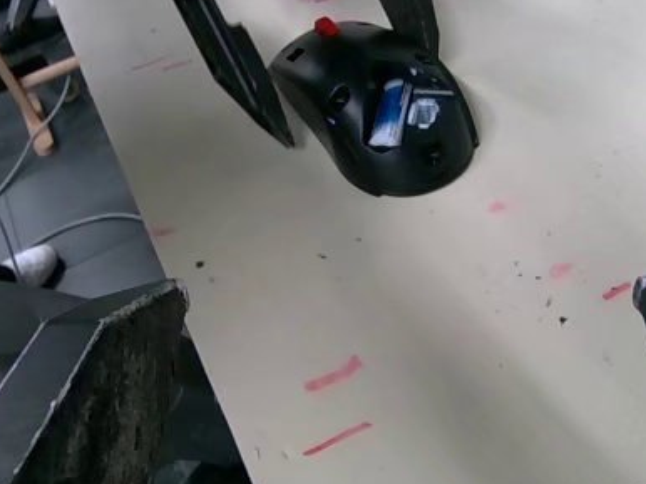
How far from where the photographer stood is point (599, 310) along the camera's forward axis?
216 millimetres

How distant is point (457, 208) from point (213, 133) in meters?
0.12

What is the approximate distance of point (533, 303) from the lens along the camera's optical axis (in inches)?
8.70

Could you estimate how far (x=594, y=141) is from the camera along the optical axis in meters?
0.26

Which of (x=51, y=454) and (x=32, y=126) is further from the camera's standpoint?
(x=32, y=126)

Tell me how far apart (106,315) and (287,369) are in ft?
0.49

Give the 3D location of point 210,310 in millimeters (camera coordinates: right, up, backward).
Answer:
(-42, -26, -241)

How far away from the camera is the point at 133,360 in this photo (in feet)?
0.27

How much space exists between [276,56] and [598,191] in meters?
0.16

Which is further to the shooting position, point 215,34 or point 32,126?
point 32,126

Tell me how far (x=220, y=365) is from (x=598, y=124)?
183 mm

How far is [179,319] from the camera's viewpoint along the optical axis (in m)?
0.10

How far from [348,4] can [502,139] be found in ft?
0.43

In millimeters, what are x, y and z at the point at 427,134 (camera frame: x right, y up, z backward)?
(41, 42, -256)

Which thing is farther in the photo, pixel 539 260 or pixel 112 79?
pixel 112 79

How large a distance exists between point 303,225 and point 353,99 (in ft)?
0.18

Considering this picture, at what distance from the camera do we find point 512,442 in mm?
192

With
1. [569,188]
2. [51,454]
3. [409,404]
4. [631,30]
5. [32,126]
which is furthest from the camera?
[32,126]

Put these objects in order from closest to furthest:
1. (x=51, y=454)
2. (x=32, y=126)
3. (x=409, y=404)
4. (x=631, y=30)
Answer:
(x=51, y=454) < (x=409, y=404) < (x=631, y=30) < (x=32, y=126)

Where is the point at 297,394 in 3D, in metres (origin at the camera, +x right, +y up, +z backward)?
(-0.009, -0.050, -0.214)

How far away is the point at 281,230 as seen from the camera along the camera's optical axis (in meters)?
0.26

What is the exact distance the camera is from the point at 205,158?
293mm

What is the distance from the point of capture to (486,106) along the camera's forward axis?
0.29 m
